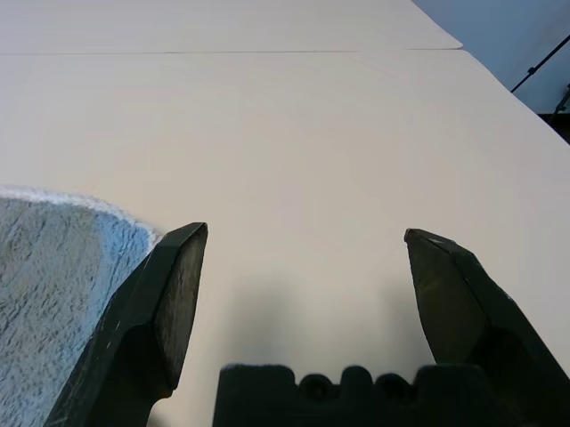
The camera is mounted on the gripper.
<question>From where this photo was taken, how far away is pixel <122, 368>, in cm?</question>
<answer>6.8cm</answer>
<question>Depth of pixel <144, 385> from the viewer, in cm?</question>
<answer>7.7cm</answer>
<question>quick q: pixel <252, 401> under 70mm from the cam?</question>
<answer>yes</answer>
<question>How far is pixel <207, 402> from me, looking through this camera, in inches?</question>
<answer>5.5in</answer>
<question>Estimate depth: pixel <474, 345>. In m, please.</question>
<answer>0.082m</answer>
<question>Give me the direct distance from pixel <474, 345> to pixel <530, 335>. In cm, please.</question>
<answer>1.2cm</answer>
